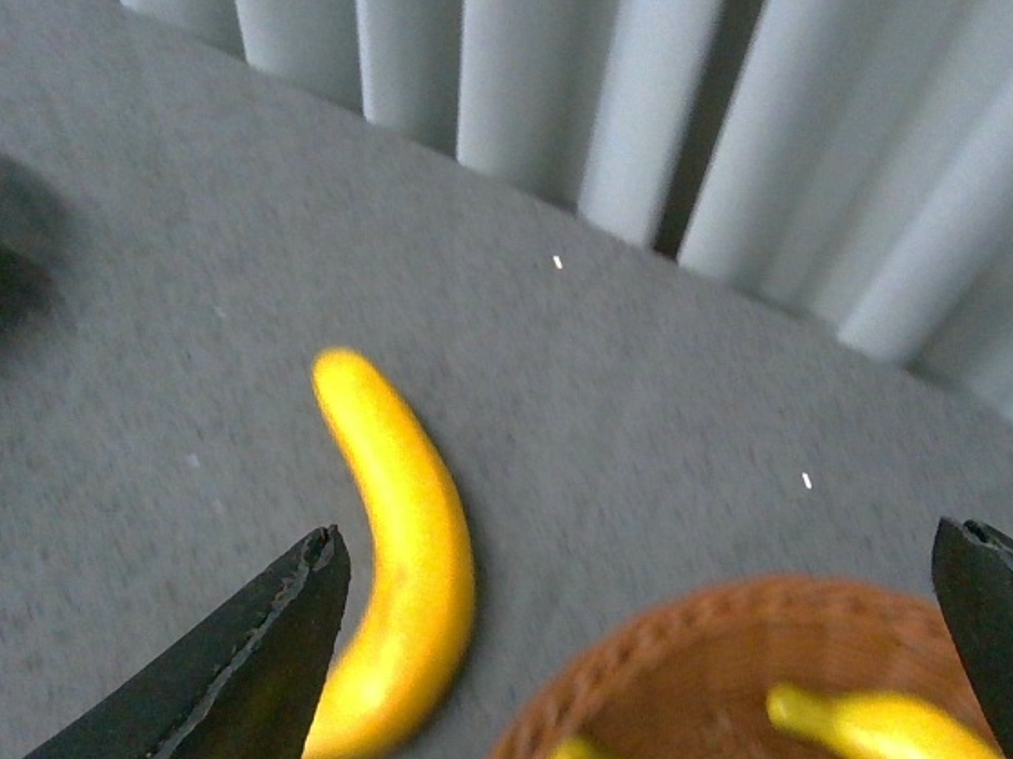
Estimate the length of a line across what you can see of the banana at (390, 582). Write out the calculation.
Actual size ≈ 14.8 cm
Opposite edges: (384, 753), (397, 390)
Apparent size = √((397 - 384)² + (753 - 390)²) = 363 px
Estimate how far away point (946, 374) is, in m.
0.450
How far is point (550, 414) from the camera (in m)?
0.373
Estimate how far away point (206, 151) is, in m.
0.465
